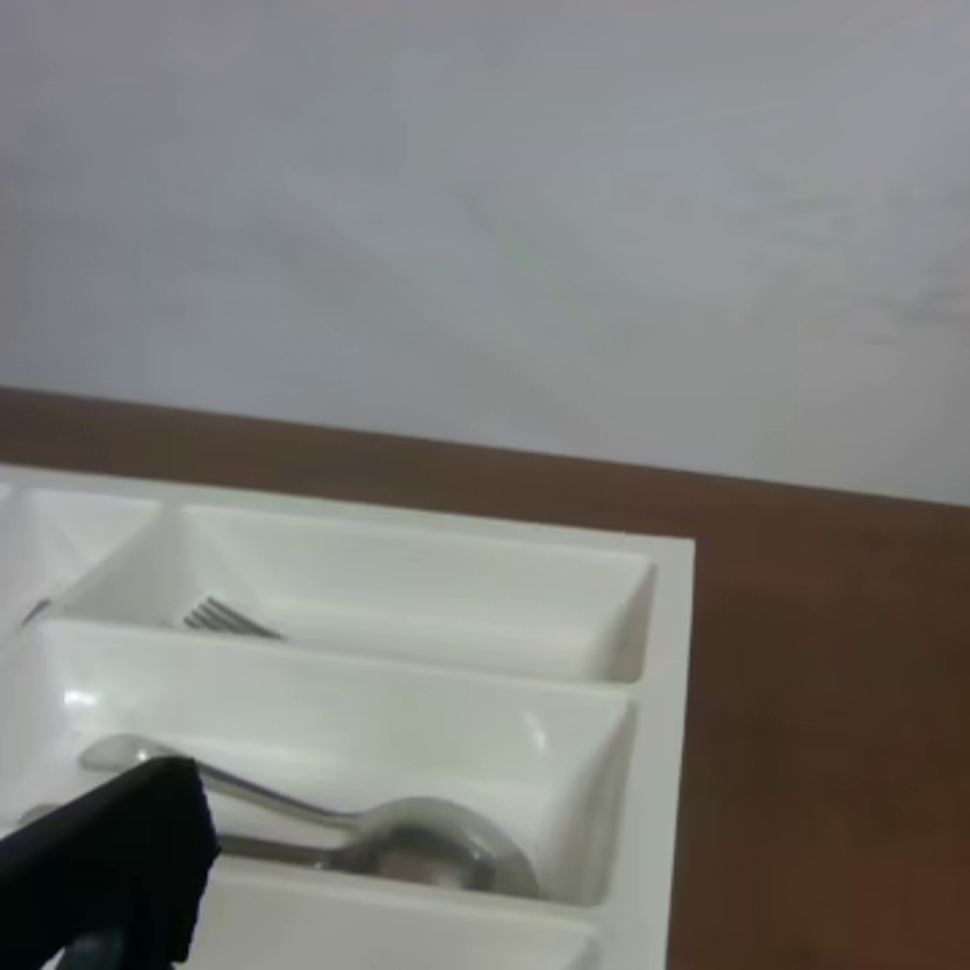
Determine the axial distance between the fingertips and the spoon @ (424, 839).
A: 157 millimetres B: 756 millimetres C: 265 millimetres D: 448 millimetres
A

Left or right: which way must the jaws travel to line up with the spoon @ (424, 839)?
A: right B: left
B

